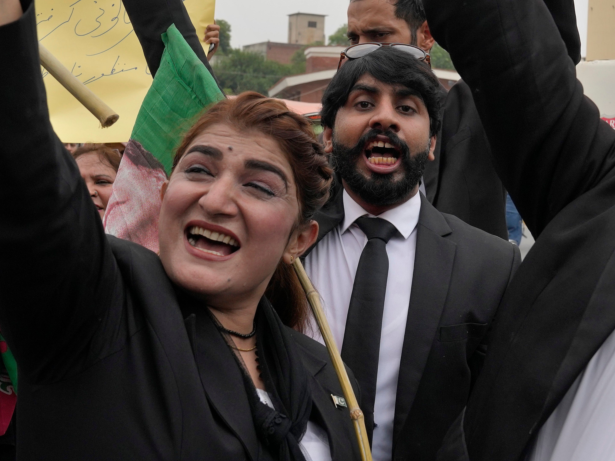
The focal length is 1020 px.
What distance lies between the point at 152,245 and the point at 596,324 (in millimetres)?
997

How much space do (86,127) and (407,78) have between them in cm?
99

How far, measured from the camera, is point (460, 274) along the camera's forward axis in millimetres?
2770

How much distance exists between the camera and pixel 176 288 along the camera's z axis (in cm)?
185

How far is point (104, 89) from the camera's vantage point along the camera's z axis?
3.44 m

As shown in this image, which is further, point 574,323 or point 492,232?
point 492,232

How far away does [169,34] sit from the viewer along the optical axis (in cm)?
230

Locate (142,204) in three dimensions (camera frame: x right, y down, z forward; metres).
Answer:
(-0.36, -0.06, 2.25)

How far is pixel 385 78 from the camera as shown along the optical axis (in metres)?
3.11

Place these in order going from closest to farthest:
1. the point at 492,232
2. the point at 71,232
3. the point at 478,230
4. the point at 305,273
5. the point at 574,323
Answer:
the point at 71,232 → the point at 574,323 → the point at 305,273 → the point at 478,230 → the point at 492,232

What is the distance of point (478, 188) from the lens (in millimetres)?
3697

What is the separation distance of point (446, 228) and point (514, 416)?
1.17 m

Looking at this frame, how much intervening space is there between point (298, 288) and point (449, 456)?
1.73 feet

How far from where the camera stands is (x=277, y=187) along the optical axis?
196 cm

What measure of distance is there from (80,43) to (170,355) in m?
2.08

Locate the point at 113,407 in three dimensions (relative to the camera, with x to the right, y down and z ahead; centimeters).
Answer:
(-30, 27, 162)

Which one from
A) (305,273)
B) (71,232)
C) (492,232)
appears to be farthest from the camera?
(492,232)

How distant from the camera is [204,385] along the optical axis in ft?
5.63

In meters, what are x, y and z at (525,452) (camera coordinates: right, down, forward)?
(0.38, 0.38, 1.80)

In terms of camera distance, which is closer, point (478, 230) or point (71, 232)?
point (71, 232)

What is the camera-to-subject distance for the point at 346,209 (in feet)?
9.84

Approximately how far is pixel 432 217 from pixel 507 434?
121 centimetres

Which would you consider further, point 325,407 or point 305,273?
point 305,273
